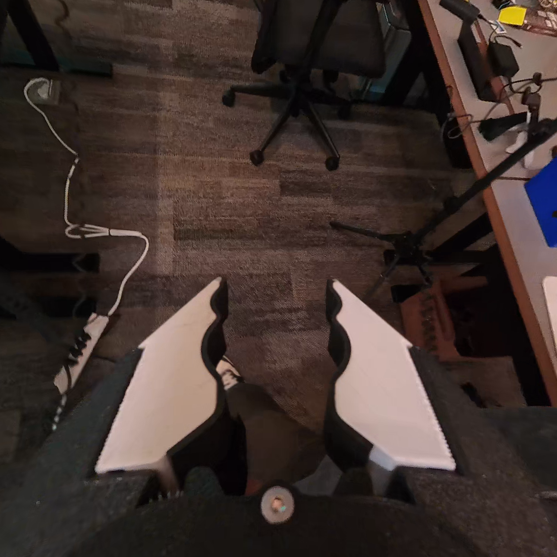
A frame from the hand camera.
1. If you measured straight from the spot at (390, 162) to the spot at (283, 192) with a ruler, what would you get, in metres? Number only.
0.7
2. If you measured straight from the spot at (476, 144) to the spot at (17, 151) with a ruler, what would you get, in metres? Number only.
1.7
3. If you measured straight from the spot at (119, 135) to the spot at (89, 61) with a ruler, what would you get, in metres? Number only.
0.4
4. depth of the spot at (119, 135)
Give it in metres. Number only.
1.5
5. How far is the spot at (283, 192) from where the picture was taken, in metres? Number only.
1.5
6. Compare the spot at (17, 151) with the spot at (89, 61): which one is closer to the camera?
spot at (17, 151)
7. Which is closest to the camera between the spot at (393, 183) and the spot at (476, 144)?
spot at (476, 144)
